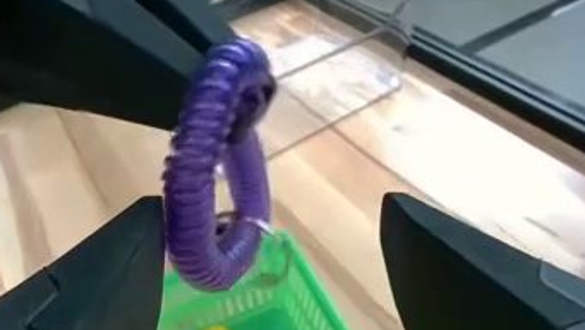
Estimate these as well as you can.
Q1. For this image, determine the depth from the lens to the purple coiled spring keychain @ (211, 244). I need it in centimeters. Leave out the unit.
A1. 10.6

